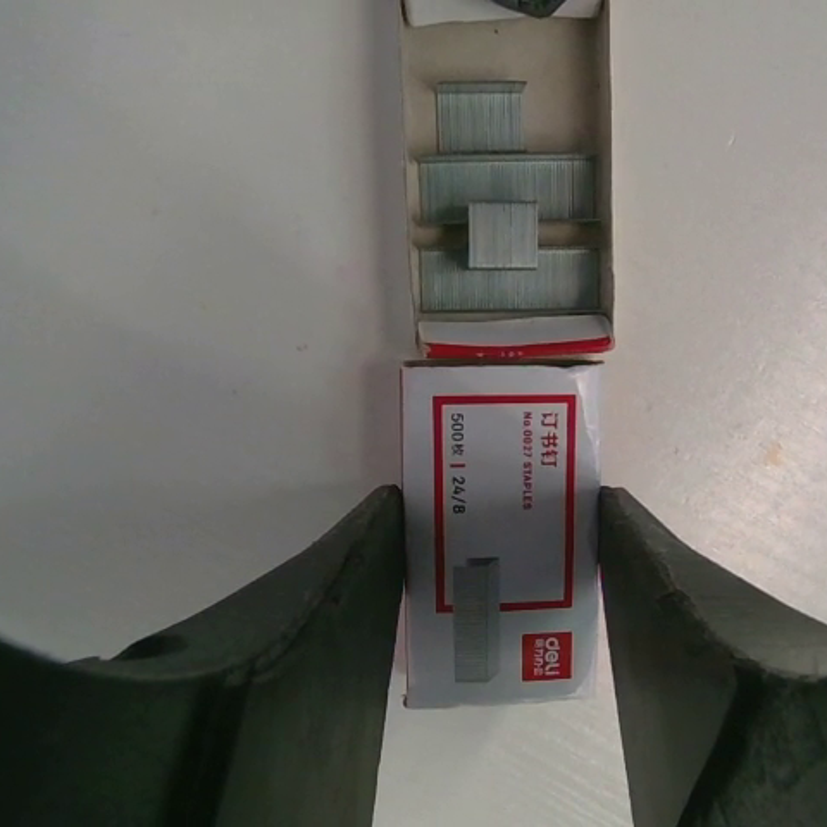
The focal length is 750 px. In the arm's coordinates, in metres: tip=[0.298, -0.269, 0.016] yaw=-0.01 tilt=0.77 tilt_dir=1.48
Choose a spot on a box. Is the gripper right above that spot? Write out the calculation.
Box: pixel (502, 431)
Going straight down, the gripper lands at: (500, 506)
Error right in the picture ≈ 0.000 m
Error up in the picture ≈ 0.017 m
Picture right, in the arm's axes = (cos(yaw), sin(yaw)) = (cos(-0.01), sin(-0.01)) = (1.000, -0.010)
Picture up, in the arm's axes = (-sin(yaw), cos(yaw)) = (0.010, 1.000)
Move = error right * picture right + error up * picture up = 0.000 * (1.000, -0.010) + 0.017 * (0.010, 1.000) = (0.000, 0.017) m
Goal = tip + move = (0.298, -0.269) + (0.000, 0.017) = (0.298, -0.252) m
Length of the move = sqrt(0.000^2 + 0.017^2) = 0.017 m
Lined up (within 0.02 m)? 0.017 < 0.02, so yes
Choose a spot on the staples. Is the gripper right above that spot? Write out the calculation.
Staples: pixel (507, 186)
Going straight down, the gripper lands at: (500, 506)
Error right in the picture ≈ 0.002 m
Error up in the picture ≈ 0.063 m
Picture right, in the arm's axes = (cos(yaw), sin(yaw)) = (cos(-0.01), sin(-0.01)) = (1.000, -0.010)
Picture up, in the arm's axes = (-sin(yaw), cos(yaw)) = (0.010, 1.000)
Move = error right * picture right + error up * picture up = 0.002 * (1.000, -0.010) + 0.063 * (0.010, 1.000) = (0.003, 0.063) m
Goal = tip + move = (0.298, -0.269) + (0.003, 0.063) = (0.301, -0.206) m
Length of the move = sqrt(0.003^2 + 0.063^2) = 0.063 m
Lined up (within 0.02 m)? 0.063 >= 0.02, so no
